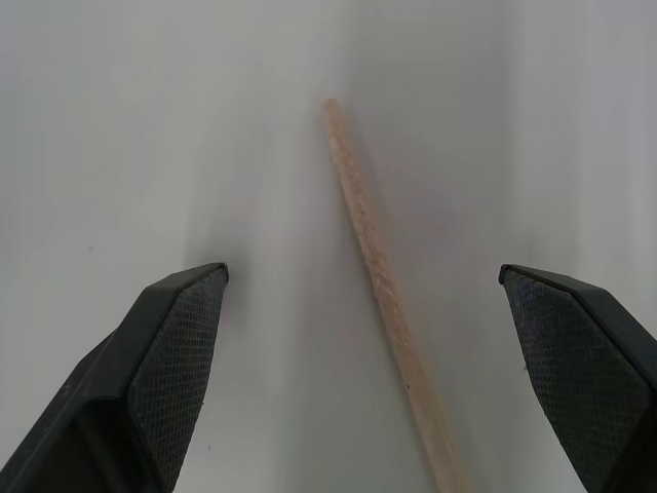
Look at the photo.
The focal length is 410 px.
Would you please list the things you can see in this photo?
A thin, light-brown stick on a pale surface, and two black gripper fingers.

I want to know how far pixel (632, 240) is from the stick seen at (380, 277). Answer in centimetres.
Approximately 8.0 cm.

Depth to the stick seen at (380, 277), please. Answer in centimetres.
Approximately 10.8 cm.

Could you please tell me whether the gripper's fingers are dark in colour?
Yes, they are.

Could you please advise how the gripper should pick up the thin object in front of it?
Gently, across its narrow width.

